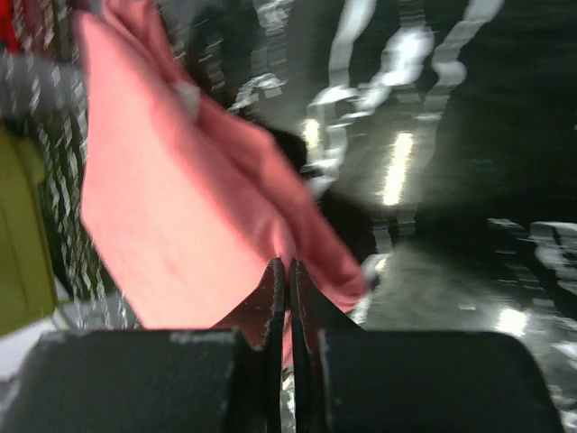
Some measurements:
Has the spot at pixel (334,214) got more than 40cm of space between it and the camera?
Nope.
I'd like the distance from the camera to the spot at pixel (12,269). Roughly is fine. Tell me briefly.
Roughly 54cm from the viewpoint.
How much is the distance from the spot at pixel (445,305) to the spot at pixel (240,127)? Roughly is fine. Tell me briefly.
About 13cm, straight-line.
